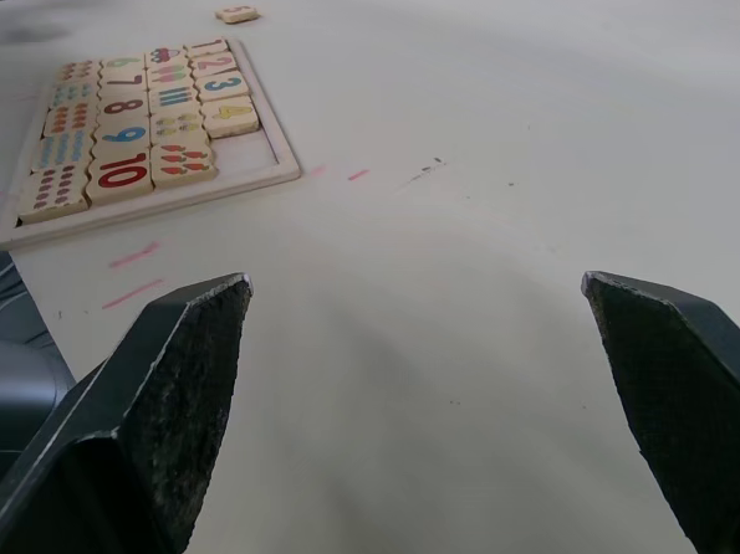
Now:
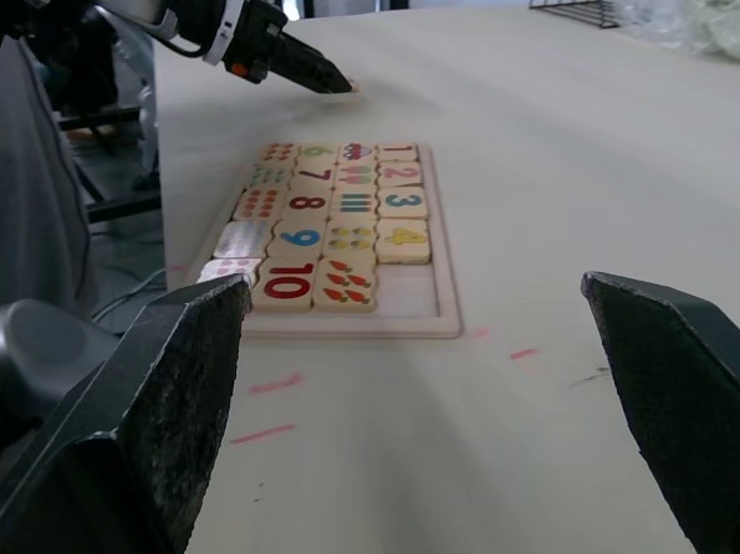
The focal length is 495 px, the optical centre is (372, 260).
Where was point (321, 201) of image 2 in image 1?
[138, 102]
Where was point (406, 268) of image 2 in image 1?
[238, 137]
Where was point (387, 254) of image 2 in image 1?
[217, 127]
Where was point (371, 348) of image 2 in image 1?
[221, 204]
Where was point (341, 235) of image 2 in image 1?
[167, 124]
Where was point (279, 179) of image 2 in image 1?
[86, 93]
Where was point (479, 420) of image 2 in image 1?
[330, 228]
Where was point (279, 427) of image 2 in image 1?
[148, 284]
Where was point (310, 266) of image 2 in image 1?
[142, 155]
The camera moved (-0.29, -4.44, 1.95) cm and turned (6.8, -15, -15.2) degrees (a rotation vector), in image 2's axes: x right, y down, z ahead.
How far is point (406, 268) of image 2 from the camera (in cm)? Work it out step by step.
Same point in image 1: (238, 137)
Lens distortion: small
With the camera's turn undone = (238, 137) rotated by (-6.8, 15, 15.2) degrees = (398, 188)
Parallax in y = 188 - 268 = -80 px
Pixels from centre = 188 - 260 = -72 px
Depth = (focal length · move down - pixels from centre · move ahead) / parallax = (495 · (-4.44) - (-72) · 1.95) / (-80) = (-2197.8 - (-140.4)) / (-80) = -2057.4 / (-80) = 25.7 cm
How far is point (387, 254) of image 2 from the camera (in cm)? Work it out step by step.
Same point in image 1: (217, 127)
Lens distortion: small
With the camera's turn undone = (217, 127) rotated by (-6.8, 15, 15.2) degrees = (382, 175)
Parallax in y = 175 - 254 = -79 px
Pixels from centre = 175 - 260 = -85 px
Depth = (focal length · move down - pixels from centre · move ahead) / parallax = (495 · (-4.44) - (-85) · 1.95) / (-79) = (-2197.8 - (-165.75)) / (-79) = -2032.05 / (-79) = 25.7 cm
